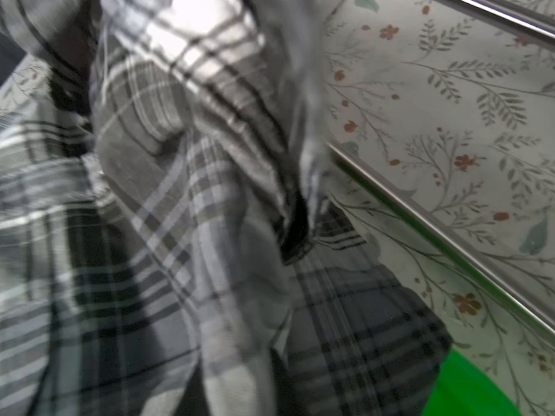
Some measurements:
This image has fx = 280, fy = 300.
Q: how far forward along the tool axis is the grey-black-white plaid shirt at (94,283) relative to the finger tips
Give it in millimeters. Reply in plain English.
A: About 33 millimeters.
Q: Tell me the sideways offset of the grey-black-white plaid shirt at (94,283) relative to the end effector. Give it in millimeters. Reply in plain English.
A: It's 66 millimeters left.
Q: vertical offset of the grey-black-white plaid shirt at (94,283) from the tool axis in the gripper frame? Give it in millimeters. Reply in plain English.
A: Go 5 millimeters up.
